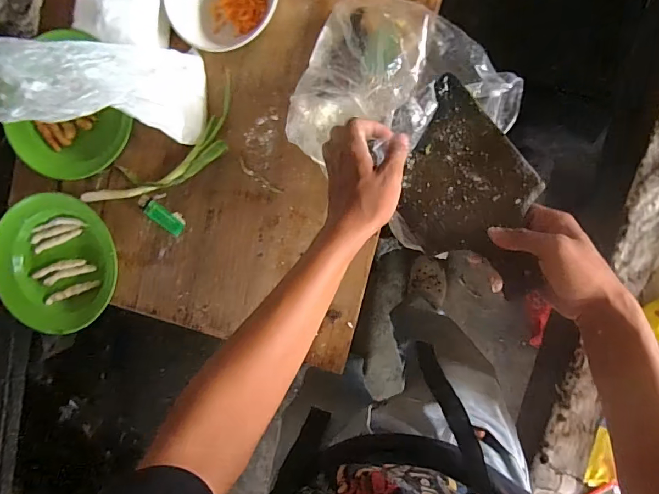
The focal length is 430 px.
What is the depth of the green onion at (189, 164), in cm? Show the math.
Opposite edges: (82, 201), (230, 84)
Real size ≈ 27.8 cm
Size in pixels = sqrt((230 - 82)^2 + (201 - 84)^2) = 189 px
Distance from the camera = focal length * real size / size in pixels = 430 * 27.8 / 189 = 63.2 cm
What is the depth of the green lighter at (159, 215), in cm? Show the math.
Opposite edges: (139, 201), (183, 231)
Real size ≈ 8.1 cm
Size in pixels = sqrt((183 - 139)^2 + (231 - 201)^2) = 53 px
Distance from the camera = focal length * real size / size in pixels = 430 * 8.1 / 53 = 65.7 cm
